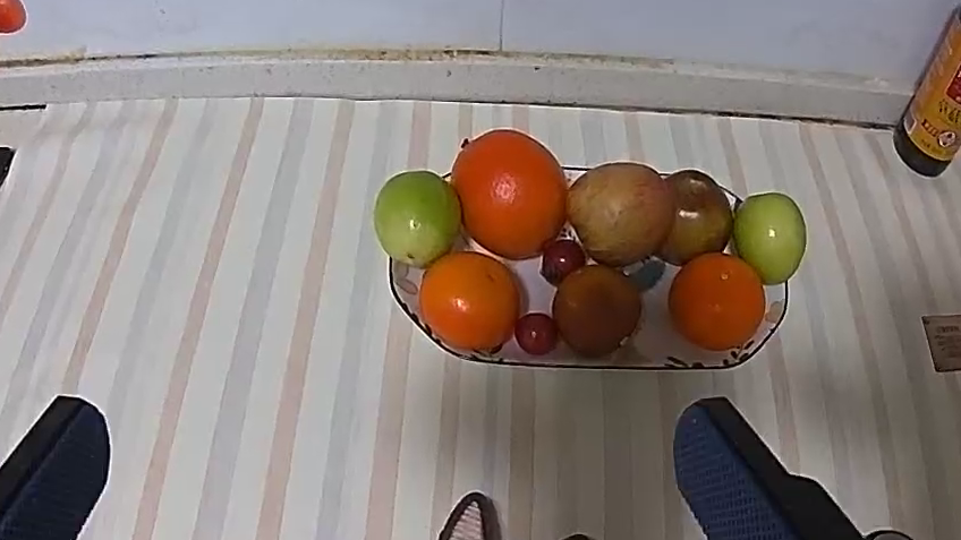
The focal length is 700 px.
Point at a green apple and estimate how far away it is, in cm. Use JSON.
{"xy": [417, 203], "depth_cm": 42.9}
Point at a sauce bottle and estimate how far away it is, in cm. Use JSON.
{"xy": [946, 91], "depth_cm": 44.3}
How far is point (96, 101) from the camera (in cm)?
61.8
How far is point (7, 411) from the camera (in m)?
0.429
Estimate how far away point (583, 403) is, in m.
0.416
